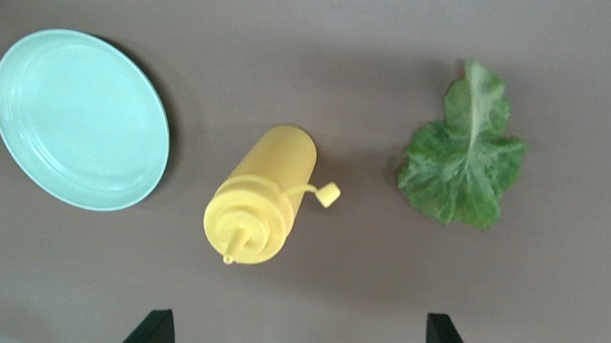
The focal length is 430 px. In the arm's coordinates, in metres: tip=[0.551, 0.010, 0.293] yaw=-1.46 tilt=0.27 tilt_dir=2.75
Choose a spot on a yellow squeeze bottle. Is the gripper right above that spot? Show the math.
Yellow squeeze bottle: at (261, 194)
Going straight down, the gripper lands at: (357, 126)
Offset right in the picture ≈ -0.057 m
Offset up in the picture ≈ -0.009 m
Picture right, in the arm's axes = (cos(yaw), sin(yaw)) = (cos(-1.46), sin(-1.46)) = (0.111, -0.994)
Picture up, in the arm's axes = (-sin(yaw), cos(yaw)) = (0.994, 0.111)
Move = offset right · picture right + offset up · picture up = -0.057 · (0.111, -0.994) + (-0.009) · (0.994, 0.111) = (-0.015, 0.056) m
Target = tip + move = (0.551, 0.010) + (-0.015, 0.056) = (0.536, 0.066) m
Length of the move = √((-0.015)² + 0.056²) = 0.058 m
Lined up (within 0.02 m)? 0.058 ≥ 0.02, so no
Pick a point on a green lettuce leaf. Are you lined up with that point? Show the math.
Green lettuce leaf: at (462, 162)
Going straight down, the gripper lands at: (357, 126)
Offset right in the picture ≈ 0.104 m
Offset up in the picture ≈ -0.029 m
Picture right, in the arm's axes = (cos(yaw), sin(yaw)) = (cos(-1.46), sin(-1.46)) = (0.111, -0.994)
Picture up, in the arm's axes = (-sin(yaw), cos(yaw)) = (0.994, 0.111)
Move = offset right · picture right + offset up · picture up = 0.104 · (0.111, -0.994) + (-0.029) · (0.994, 0.111) = (-0.017, -0.107) m
Target = tip + move = (0.551, 0.010) + (-0.017, -0.107) = (0.534, -0.097) m
Length of the move = √((-0.017)² + (-0.107)²) = 0.108 m
Lined up (within 0.02 m)? 0.108 ≥ 0.02, so no
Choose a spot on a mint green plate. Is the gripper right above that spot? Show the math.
Mint green plate: at (80, 117)
Going straight down, the gripper lands at: (357, 126)
Offset right in the picture ≈ -0.307 m
Offset up in the picture ≈ 0.005 m
Picture right, in the arm's axes = (cos(yaw), sin(yaw)) = (cos(-1.46), sin(-1.46)) = (0.111, -0.994)
Picture up, in the arm's axes = (-sin(yaw), cos(yaw)) = (0.994, 0.111)
Move = offset right · picture right + offset up · picture up = -0.307 · (0.111, -0.994) + 0.005 · (0.994, 0.111) = (-0.029, 0.306) m
Target = tip + move = (0.551, 0.010) + (-0.029, 0.306) = (0.522, 0.316) m
Length of the move = √((-0.029)² + 0.306²) = 0.307 m
Lined up (within 0.02 m)? 0.307 ≥ 0.02, so no
